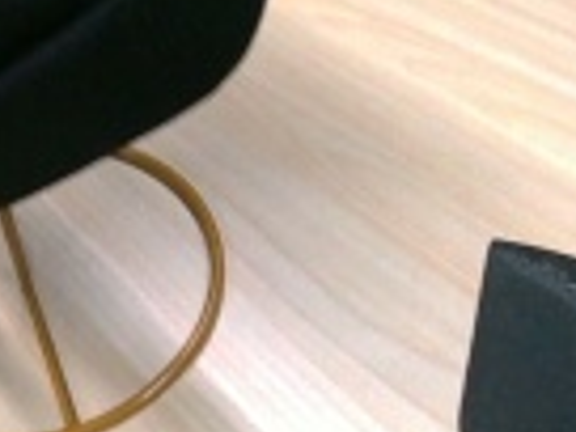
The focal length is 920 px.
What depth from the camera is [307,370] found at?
33.9cm

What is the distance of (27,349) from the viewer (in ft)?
1.119

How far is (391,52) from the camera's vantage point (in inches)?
17.87

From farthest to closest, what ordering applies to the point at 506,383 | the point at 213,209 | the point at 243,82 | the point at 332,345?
the point at 243,82 → the point at 213,209 → the point at 332,345 → the point at 506,383

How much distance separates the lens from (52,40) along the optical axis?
0.555 feet

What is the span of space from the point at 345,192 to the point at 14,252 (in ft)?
0.453

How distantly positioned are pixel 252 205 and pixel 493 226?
0.092m

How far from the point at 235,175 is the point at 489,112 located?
112 mm

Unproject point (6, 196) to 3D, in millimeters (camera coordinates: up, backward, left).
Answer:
(4, -196, 61)

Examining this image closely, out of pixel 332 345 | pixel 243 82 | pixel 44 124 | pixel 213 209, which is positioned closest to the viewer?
pixel 44 124

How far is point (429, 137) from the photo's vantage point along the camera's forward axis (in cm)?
41.7

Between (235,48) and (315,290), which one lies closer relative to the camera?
(235,48)

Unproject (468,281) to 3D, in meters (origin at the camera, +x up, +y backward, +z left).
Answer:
(-0.024, -0.366, -0.063)

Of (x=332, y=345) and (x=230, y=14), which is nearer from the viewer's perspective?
(x=230, y=14)

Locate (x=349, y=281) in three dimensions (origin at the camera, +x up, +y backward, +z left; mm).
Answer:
(-25, -365, -21)

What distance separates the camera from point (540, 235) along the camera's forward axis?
38.2cm

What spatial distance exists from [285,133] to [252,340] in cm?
11.0

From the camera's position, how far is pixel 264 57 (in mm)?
455

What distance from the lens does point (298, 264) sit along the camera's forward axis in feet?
1.214

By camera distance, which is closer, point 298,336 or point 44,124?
point 44,124

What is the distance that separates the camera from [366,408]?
0.330 metres

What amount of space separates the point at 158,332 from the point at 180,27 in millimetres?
190

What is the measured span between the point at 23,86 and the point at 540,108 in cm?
29.9
